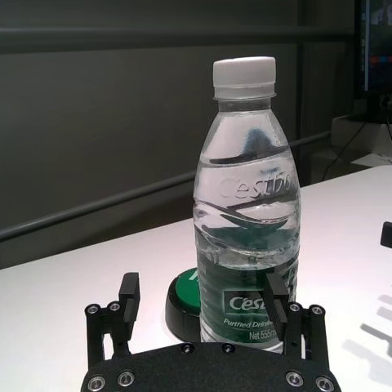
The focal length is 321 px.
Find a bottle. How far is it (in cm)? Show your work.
Position in the image: (246, 213)
Endpoints: (193, 205), (300, 205)
Size in the image = 300 - 193 = 107 px
Physical size: about 6.2 cm
Depth = focal length * physical size / size in the image = 321 * 6.2 / 107 = 18.6 cm
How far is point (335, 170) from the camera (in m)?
1.094
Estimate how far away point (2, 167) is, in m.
0.775
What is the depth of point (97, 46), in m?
0.650
